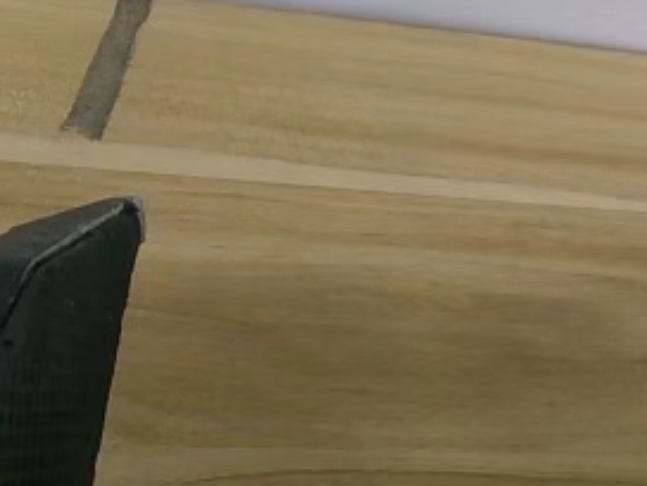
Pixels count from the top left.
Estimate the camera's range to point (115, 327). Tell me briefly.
9.8 cm or so.
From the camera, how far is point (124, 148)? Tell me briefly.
The camera is 21.2 cm from point (124, 148).
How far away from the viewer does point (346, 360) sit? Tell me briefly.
Depth: 18.6 cm.
